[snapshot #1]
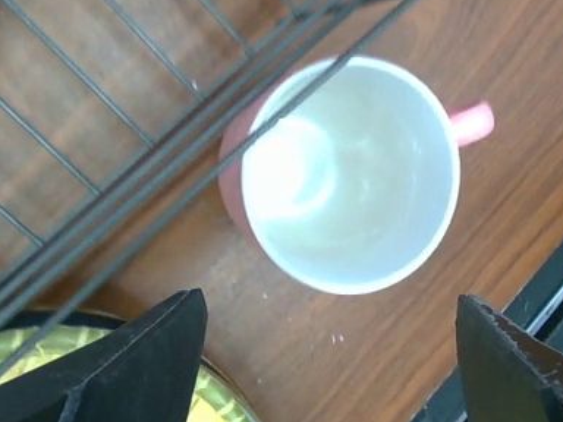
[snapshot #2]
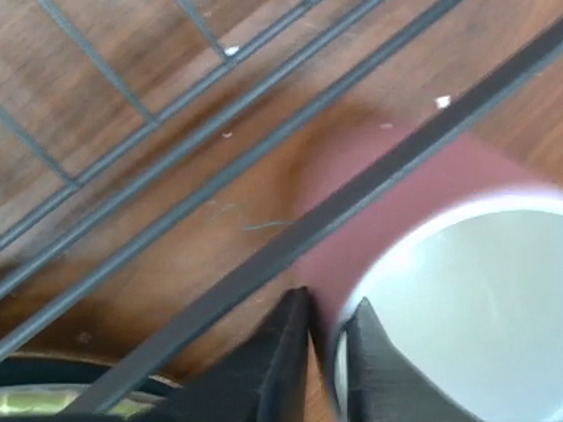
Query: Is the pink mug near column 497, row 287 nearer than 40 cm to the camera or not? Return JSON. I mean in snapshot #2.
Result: {"value": true}
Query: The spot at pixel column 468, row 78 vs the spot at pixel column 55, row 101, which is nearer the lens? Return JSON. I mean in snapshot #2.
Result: {"value": "spot at pixel column 55, row 101"}
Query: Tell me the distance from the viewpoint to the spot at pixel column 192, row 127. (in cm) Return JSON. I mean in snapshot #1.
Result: {"value_cm": 28.3}
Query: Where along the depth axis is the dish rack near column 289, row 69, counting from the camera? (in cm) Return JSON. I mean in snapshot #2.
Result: {"value_cm": 18.5}
